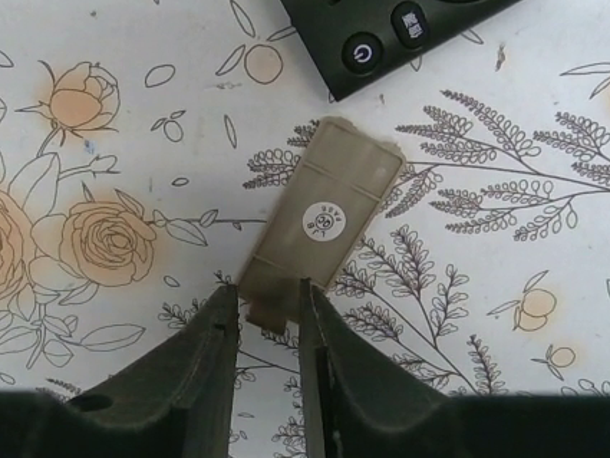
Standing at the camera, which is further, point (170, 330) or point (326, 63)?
point (170, 330)

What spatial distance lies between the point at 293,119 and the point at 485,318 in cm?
7.8

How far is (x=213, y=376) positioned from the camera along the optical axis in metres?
0.094

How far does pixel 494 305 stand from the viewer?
160 millimetres

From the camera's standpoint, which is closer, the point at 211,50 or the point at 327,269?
the point at 211,50

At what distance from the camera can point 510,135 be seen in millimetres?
141

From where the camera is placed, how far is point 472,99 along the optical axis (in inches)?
5.43

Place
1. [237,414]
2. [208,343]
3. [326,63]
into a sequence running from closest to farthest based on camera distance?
1. [208,343]
2. [326,63]
3. [237,414]

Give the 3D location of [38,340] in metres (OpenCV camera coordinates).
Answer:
(-0.080, 0.034, 0.165)

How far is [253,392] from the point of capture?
0.563 ft

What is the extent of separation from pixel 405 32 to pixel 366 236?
0.054m

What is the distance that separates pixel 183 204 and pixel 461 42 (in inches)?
3.13

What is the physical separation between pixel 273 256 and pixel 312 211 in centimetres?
1.7

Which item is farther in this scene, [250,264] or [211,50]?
[250,264]

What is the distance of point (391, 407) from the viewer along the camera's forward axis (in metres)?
0.073

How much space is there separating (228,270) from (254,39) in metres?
0.062

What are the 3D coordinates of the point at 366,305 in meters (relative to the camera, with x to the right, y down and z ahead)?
(0.017, 0.021, 0.160)

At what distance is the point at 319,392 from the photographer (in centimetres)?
9.3

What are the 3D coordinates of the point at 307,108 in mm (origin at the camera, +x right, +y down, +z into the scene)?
(1, -30, 139)

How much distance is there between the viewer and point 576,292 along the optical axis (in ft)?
0.519

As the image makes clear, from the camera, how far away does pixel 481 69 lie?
0.444 feet

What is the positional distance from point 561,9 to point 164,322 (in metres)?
0.130

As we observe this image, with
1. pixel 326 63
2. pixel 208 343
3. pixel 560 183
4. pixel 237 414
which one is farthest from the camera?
pixel 237 414
